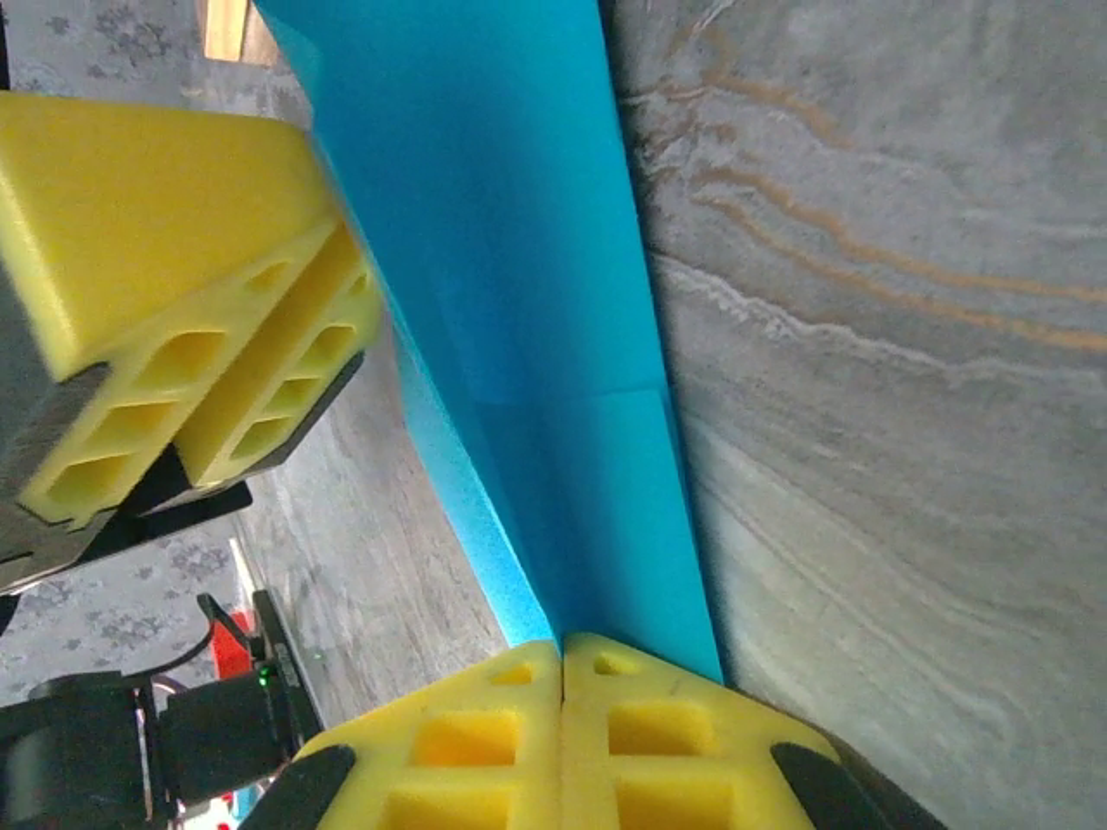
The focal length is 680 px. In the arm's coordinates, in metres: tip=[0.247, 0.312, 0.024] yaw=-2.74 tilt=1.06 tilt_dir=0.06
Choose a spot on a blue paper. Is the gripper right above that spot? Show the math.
Blue paper: at (467, 120)
Spot straight below the gripper: (620, 653)
Offset right in the image ~ -0.007 m
Offset up in the image ~ 0.074 m
Image right, in the arm's axes = (cos(yaw), sin(yaw)) = (cos(-2.74), sin(-2.74)) = (-0.920, -0.391)
Image up, in the arm's axes = (-sin(yaw), cos(yaw)) = (0.391, -0.920)
Move = offset right * image right + offset up * image up = -0.007 * (-0.920, -0.391) + 0.074 * (0.391, -0.920) = (0.035, -0.065) m
Target = tip + move = (0.247, 0.312) + (0.035, -0.065) = (0.282, 0.247) m
Length of the move = sqrt(0.035**2 + (-0.065)**2) = 0.074 m
Lined up (within 0.02 m)? 0.074 >= 0.02, so no
